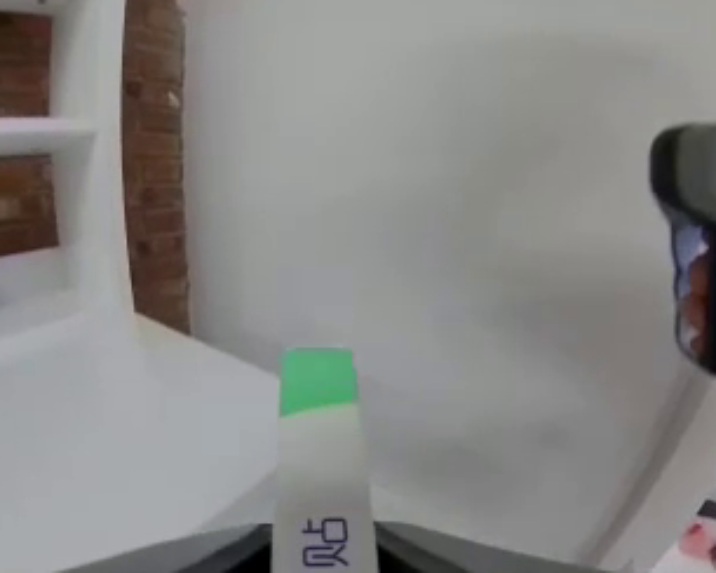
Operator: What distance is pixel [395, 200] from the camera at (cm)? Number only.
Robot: 57.9
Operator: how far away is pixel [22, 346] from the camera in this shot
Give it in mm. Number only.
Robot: 305
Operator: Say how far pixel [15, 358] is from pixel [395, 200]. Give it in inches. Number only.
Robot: 22.4
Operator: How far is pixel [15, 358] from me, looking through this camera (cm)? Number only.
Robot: 28.5
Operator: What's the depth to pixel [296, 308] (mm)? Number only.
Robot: 717
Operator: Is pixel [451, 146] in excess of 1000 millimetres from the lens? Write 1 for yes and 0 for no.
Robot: 0
